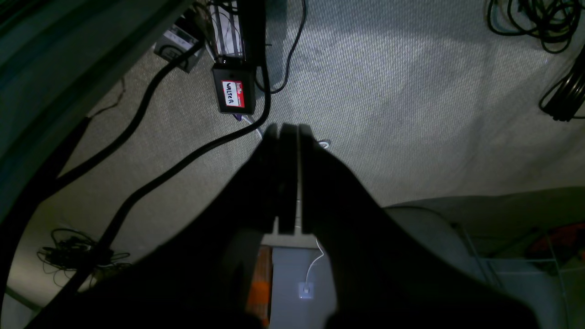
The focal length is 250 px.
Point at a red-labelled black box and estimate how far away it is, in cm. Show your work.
Position in the image: (232, 94)
Edge pixels: (233, 64), (234, 113)
Span in the image = √((234 − 233)² + (113 − 64)²) = 49 px
Real span ≈ 12.6 cm
Depth = focal length × real span ÷ span in the image = 250 × 12.6 ÷ 49 = 64.3 cm
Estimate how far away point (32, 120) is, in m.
0.12
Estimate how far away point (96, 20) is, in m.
0.14
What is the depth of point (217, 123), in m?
0.82
